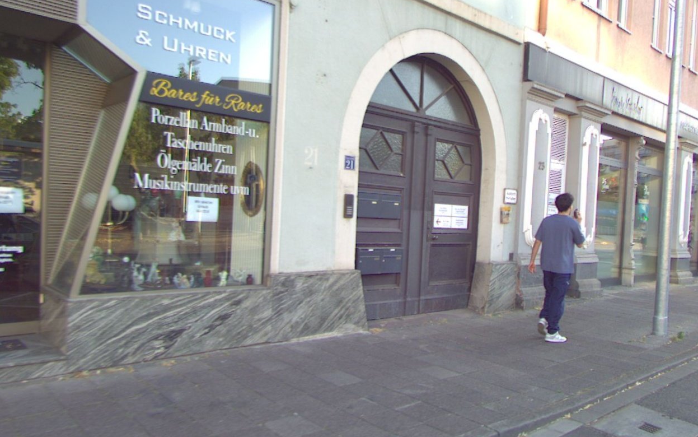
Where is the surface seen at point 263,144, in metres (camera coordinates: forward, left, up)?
(5.63, 0.86, 0.72)

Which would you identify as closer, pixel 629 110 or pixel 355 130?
pixel 355 130

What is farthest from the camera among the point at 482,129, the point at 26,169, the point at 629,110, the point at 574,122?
the point at 629,110

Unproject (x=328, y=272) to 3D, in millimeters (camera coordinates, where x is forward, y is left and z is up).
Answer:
(5830, 209, -542)

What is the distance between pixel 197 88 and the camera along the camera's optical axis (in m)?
4.85

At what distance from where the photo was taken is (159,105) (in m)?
4.66

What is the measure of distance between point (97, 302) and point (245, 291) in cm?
132

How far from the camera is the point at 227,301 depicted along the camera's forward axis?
16.5 feet

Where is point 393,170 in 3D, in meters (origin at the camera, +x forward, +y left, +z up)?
(6.93, -0.56, 0.58)

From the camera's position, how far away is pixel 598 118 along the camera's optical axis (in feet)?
32.1

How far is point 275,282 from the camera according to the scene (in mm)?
5422

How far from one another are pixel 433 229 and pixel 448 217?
0.36 metres

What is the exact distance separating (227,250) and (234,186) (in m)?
1.44

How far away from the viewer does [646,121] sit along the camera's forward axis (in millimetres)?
11161

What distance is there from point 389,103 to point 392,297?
2302mm

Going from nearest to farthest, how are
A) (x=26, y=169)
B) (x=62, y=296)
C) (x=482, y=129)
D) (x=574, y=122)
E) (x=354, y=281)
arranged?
(x=62, y=296), (x=26, y=169), (x=354, y=281), (x=482, y=129), (x=574, y=122)

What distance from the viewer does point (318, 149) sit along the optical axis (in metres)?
5.79

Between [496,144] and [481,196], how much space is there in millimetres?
741

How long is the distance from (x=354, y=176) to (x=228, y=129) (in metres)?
1.61

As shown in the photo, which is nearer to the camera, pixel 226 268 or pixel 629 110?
pixel 226 268

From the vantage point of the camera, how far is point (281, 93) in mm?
5462

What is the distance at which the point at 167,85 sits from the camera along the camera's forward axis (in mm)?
4649

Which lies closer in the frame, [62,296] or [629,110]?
[62,296]
